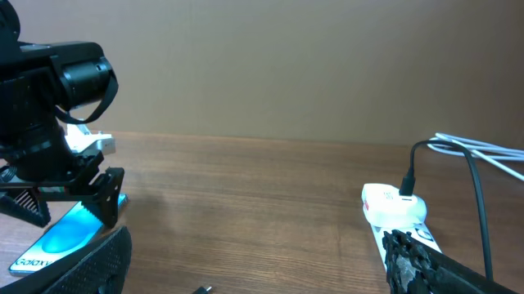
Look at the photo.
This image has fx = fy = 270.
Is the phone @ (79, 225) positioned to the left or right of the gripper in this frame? left
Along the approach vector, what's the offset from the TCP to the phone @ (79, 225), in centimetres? 20.7 centimetres
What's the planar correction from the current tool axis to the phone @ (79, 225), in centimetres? left: 24.7 centimetres / down: 17.6 centimetres
